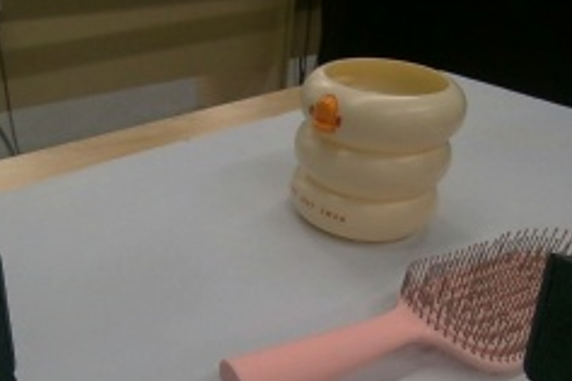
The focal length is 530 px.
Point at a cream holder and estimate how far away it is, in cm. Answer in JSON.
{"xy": [377, 150], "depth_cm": 31.4}
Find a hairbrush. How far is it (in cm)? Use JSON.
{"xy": [411, 329], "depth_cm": 25.8}
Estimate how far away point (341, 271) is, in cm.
33.1
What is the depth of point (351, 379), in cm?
25.9
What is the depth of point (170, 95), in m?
2.537
